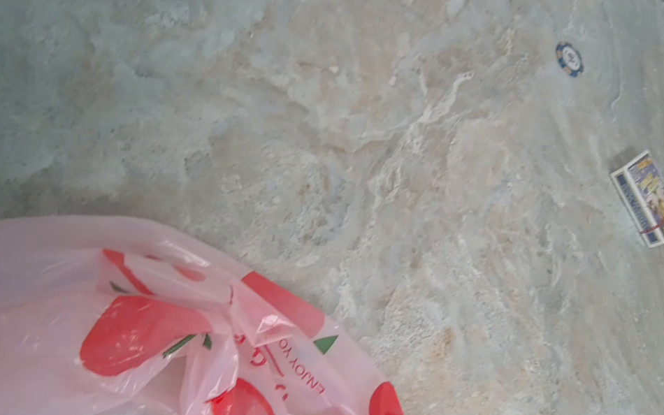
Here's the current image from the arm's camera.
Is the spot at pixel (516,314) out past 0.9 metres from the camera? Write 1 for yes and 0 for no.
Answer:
0
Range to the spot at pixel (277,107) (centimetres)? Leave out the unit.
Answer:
34.9
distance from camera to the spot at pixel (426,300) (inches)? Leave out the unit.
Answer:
13.4
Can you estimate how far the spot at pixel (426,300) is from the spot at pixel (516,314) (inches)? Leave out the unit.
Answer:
3.5
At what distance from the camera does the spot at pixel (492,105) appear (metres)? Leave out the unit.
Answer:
0.436
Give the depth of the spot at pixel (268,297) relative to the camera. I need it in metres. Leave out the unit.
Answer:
0.271
